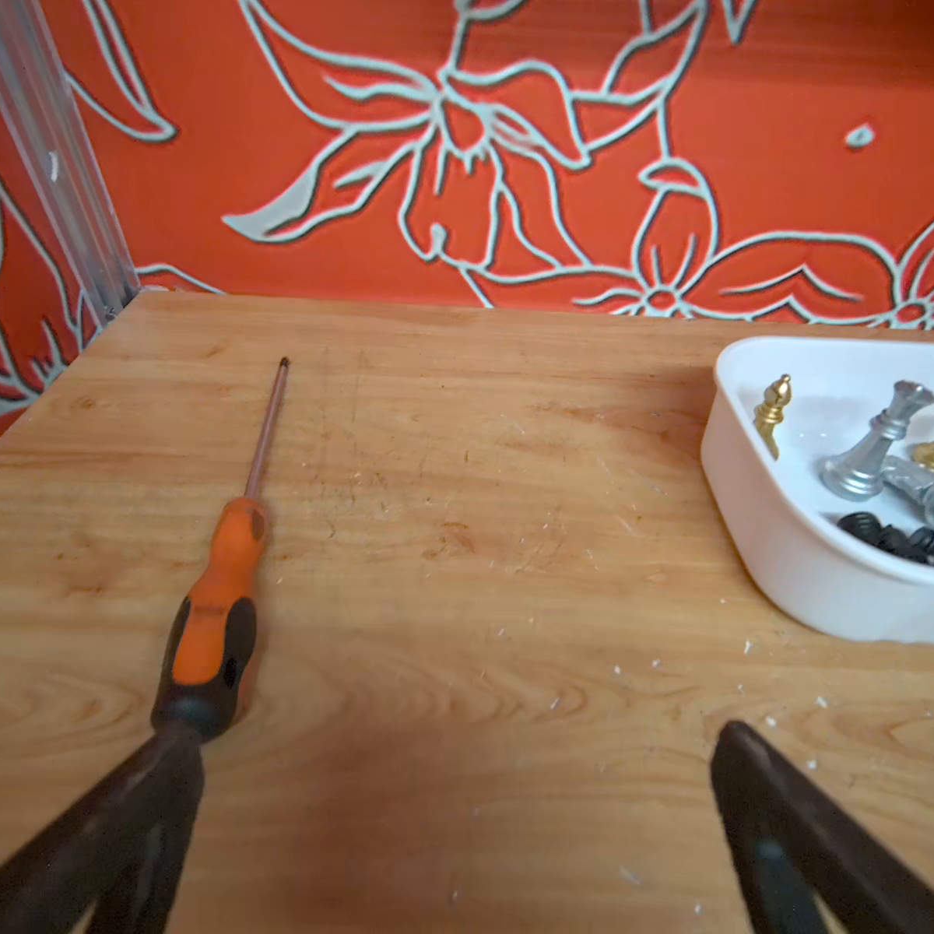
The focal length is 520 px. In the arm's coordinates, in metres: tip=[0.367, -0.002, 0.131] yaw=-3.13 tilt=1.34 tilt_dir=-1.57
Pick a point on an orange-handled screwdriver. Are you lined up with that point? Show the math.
Orange-handled screwdriver: pixel (216, 615)
Going straight down, the gripper lands at: (443, 912)
Gap right in the picture: about -0.093 m
Gap up in the picture: about 0.082 m
Picture right, in the arm's axes = (cos(yaw), sin(yaw)) = (cos(-3.13), sin(-3.13)) = (-1.000, -0.012)
Picture up, in the arm's axes = (-sin(yaw), cos(yaw)) = (0.012, -1.000)
Move = gap right * picture right + gap up * picture up = -0.093 * (-1.000, -0.012) + 0.082 * (0.012, -1.000) = (0.094, -0.081) m
New position = tip + move = (0.367, -0.002) + (0.094, -0.081) = (0.461, -0.083) m
Distance to move = sqrt(0.094^2 + (-0.081)^2) = 0.124 m
Lined up (within 0.02 m)? 0.124 >= 0.02, so no
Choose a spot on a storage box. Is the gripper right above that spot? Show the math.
Storage box: pixel (749, 516)
Going straight down, the gripper lands at: (443, 912)
Gap right in the picture: about 0.146 m
Gap up in the picture: about 0.135 m
Picture right, in the arm's axes = (cos(yaw), sin(yaw)) = (cos(-3.13), sin(-3.13)) = (-1.000, -0.012)
Picture up, in the arm's axes = (-sin(yaw), cos(yaw)) = (0.012, -1.000)
Move = gap right * picture right + gap up * picture up = 0.146 * (-1.000, -0.012) + 0.135 * (0.012, -1.000) = (-0.144, -0.137) m
New position = tip + move = (0.367, -0.002) + (-0.144, -0.137) = (0.223, -0.139) m
Distance to move = sqrt((-0.144)^2 + (-0.137)^2) = 0.199 m
Lined up (within 0.02 m)? 0.199 >= 0.02, so no
